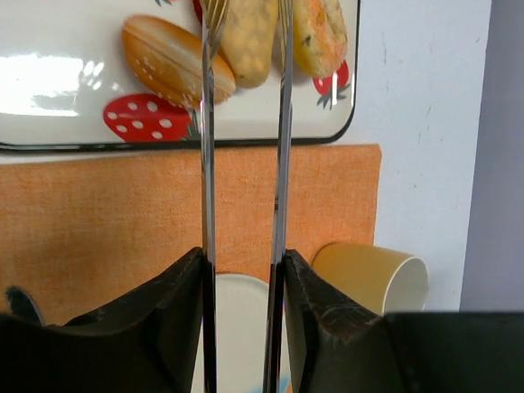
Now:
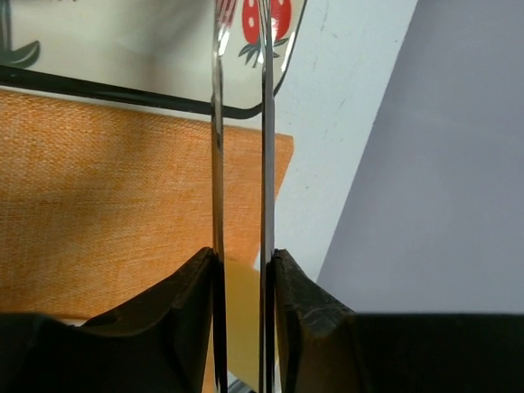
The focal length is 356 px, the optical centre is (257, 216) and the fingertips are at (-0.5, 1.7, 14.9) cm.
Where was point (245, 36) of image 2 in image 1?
[318, 92]
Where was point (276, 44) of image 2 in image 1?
[343, 89]
